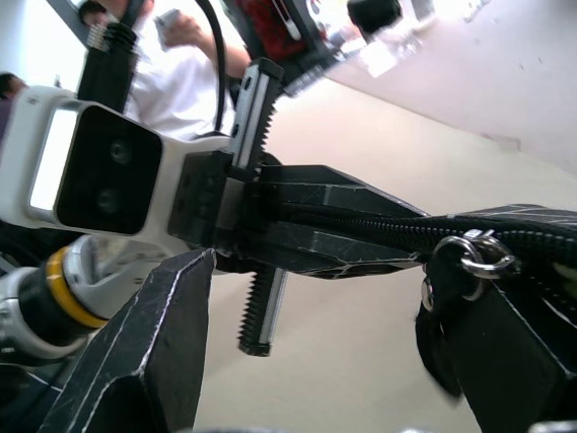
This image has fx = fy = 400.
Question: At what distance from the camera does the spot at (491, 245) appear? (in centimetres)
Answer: 7.4 cm.

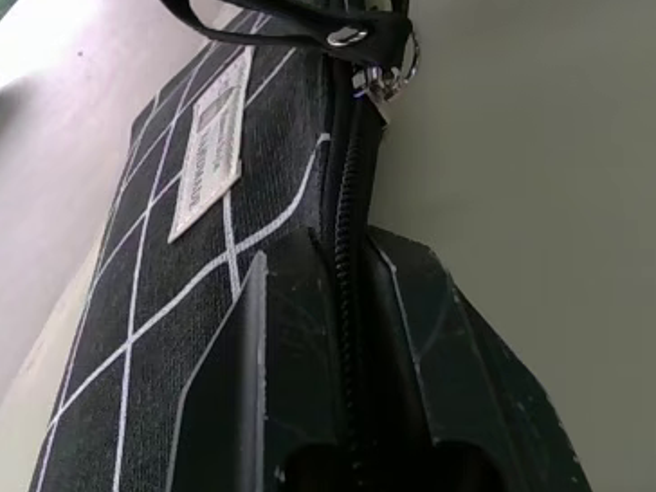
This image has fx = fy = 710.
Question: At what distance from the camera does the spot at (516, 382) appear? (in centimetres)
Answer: 7.0 cm.

